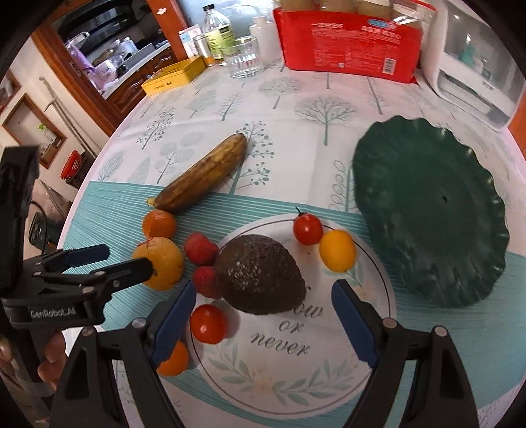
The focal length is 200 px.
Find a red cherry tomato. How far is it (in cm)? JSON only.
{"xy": [207, 320], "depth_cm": 15.3}
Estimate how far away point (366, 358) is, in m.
0.07
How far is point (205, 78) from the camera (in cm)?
39.1
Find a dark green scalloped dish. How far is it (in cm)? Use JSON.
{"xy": [433, 211], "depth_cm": 16.1}
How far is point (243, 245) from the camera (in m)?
0.14
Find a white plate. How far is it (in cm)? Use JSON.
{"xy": [293, 364], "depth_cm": 14.6}
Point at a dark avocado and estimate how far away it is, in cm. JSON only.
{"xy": [258, 275], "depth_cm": 13.6}
